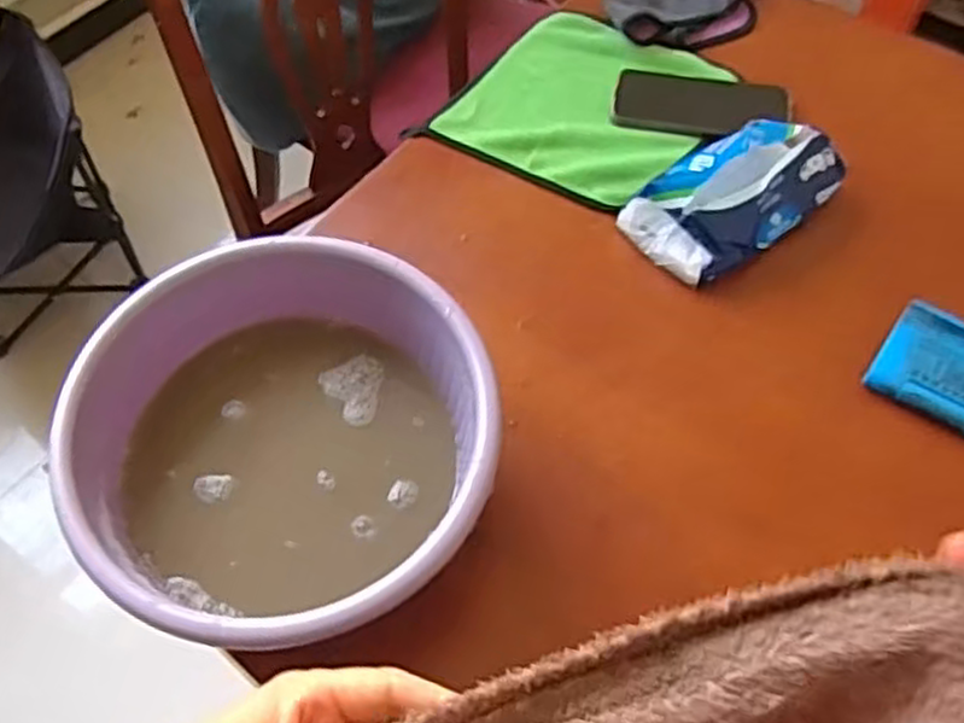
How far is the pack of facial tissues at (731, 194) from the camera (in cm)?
73.6
